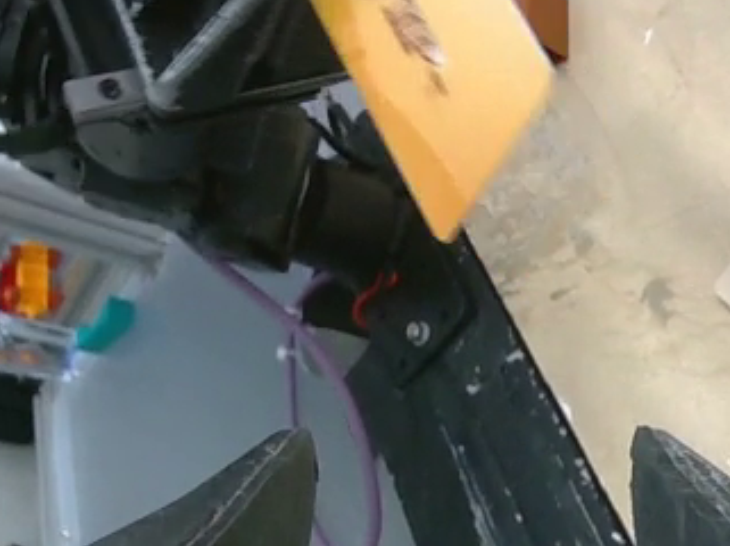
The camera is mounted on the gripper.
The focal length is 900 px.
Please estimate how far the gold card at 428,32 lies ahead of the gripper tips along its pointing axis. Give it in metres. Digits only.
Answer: 0.054
